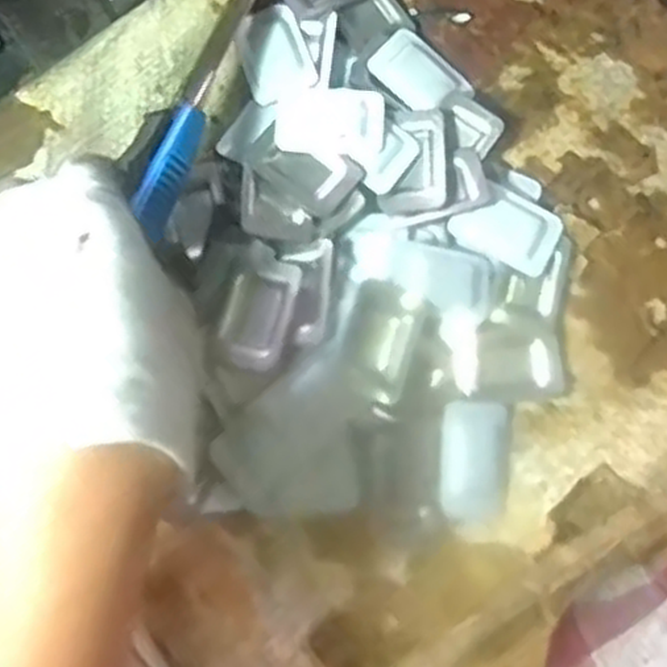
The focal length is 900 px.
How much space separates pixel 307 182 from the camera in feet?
1.088

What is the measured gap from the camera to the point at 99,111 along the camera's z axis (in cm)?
34.4

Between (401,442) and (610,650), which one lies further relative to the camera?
(401,442)

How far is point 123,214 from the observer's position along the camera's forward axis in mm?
271

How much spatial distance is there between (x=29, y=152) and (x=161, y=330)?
121 millimetres

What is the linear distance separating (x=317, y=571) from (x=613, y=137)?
0.657ft

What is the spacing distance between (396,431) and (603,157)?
13.5 cm

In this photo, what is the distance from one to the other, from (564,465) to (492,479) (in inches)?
1.11

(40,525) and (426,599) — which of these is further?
(426,599)

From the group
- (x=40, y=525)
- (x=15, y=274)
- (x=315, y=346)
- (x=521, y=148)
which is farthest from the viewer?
(x=521, y=148)

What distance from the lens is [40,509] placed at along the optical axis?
0.225 metres

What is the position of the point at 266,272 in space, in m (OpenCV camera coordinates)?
(-0.024, -0.023, 0.321)

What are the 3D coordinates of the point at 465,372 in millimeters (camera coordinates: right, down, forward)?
(49, 13, 331)

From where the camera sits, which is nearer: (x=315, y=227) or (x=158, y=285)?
(x=158, y=285)

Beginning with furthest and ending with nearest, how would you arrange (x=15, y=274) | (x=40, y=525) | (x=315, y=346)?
1. (x=315, y=346)
2. (x=15, y=274)
3. (x=40, y=525)

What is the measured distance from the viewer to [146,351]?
252mm

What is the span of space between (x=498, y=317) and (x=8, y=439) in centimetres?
17.9

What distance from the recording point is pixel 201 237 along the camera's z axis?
342mm

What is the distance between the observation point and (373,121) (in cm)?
33.3

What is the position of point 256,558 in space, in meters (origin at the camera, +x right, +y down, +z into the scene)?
(-0.027, 0.079, 0.334)

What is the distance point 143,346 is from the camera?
0.251 metres

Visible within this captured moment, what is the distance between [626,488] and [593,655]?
7.7cm

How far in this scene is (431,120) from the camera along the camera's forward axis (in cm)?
33.7
